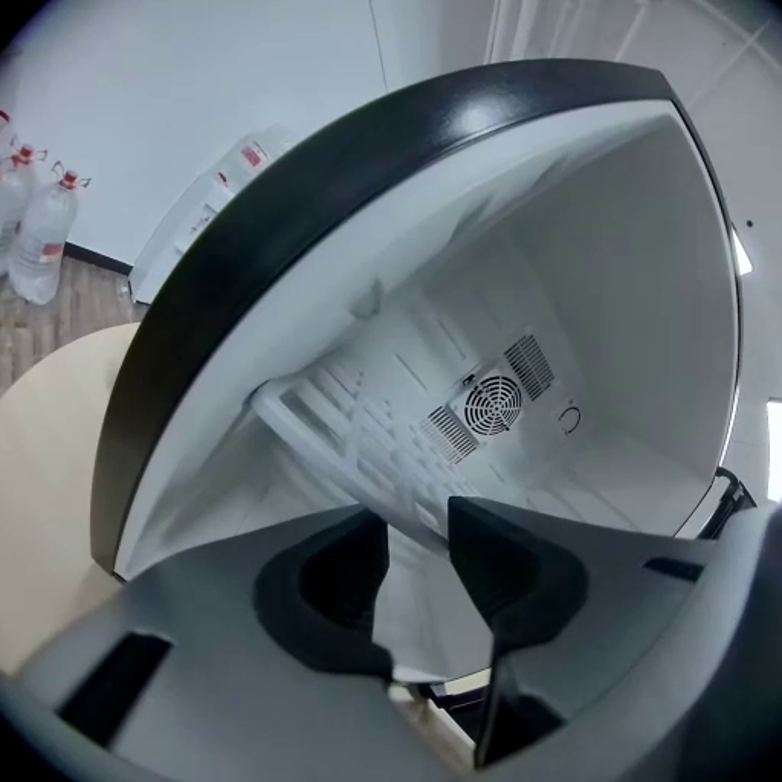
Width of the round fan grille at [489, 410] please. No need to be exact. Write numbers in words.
Nine centimetres
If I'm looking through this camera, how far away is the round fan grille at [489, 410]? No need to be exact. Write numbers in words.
Twenty-nine centimetres
